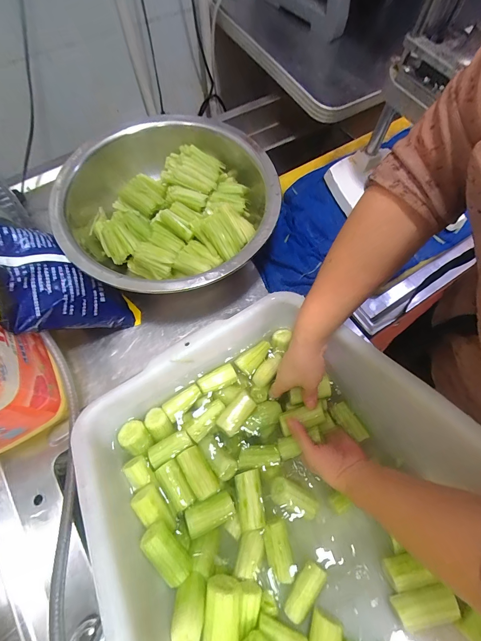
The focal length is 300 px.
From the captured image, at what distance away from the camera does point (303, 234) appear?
54.9 cm

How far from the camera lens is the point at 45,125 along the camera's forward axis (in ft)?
2.736

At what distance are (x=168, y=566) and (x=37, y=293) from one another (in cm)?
35.9

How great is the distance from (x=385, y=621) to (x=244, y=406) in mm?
286

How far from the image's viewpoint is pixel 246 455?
0.434m

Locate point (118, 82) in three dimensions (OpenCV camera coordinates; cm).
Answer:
(-32.7, -63.4, 81.3)

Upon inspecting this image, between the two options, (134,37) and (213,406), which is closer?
(213,406)

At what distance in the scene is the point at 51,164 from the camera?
0.585 metres

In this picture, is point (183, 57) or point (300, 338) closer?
point (300, 338)

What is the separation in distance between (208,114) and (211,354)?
72.4 centimetres

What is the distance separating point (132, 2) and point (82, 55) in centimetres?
14.1

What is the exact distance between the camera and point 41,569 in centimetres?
36.3

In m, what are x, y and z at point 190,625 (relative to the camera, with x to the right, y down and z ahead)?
(-0.050, 0.308, 0.308)

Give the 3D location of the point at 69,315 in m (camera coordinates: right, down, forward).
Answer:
(-0.230, -0.006, 0.410)

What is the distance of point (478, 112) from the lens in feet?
0.696

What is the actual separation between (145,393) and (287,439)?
214 mm

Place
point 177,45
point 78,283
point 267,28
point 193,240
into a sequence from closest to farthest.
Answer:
1. point 78,283
2. point 193,240
3. point 267,28
4. point 177,45

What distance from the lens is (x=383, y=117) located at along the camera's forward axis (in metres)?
0.503

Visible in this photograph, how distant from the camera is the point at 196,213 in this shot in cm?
50.3

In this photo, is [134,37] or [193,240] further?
[134,37]

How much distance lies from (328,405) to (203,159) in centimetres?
46.0

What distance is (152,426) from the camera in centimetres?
43.6

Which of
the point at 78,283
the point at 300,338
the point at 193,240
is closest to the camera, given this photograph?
the point at 300,338
